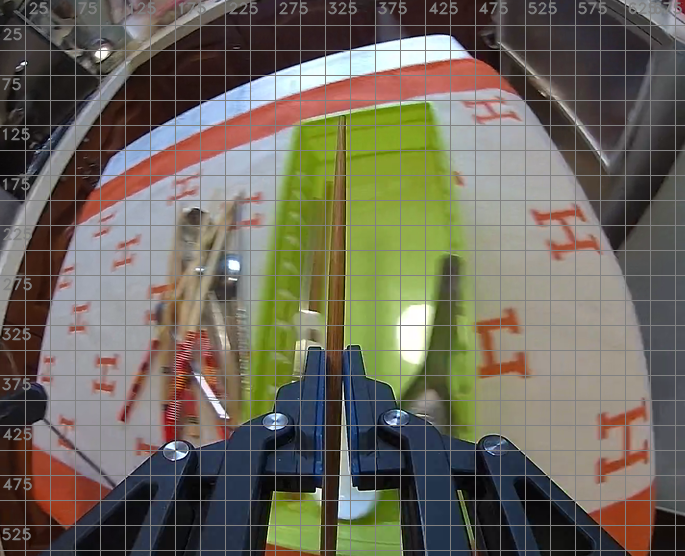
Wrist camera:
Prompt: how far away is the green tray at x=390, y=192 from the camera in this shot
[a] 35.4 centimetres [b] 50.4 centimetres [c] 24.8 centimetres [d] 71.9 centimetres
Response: [c]

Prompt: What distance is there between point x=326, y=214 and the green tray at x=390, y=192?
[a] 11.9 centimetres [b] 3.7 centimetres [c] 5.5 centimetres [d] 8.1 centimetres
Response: [c]

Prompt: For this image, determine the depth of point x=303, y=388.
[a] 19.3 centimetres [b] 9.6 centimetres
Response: [b]

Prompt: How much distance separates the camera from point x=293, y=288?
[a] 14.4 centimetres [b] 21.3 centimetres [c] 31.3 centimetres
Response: [b]

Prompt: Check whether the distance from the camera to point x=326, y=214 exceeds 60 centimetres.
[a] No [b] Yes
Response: [a]

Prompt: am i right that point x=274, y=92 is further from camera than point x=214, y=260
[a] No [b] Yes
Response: [b]

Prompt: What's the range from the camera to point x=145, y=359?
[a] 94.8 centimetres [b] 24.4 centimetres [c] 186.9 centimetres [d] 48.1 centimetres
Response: [b]

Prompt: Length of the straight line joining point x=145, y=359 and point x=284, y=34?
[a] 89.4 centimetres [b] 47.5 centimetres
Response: [a]

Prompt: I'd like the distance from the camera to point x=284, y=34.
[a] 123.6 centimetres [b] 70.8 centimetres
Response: [b]

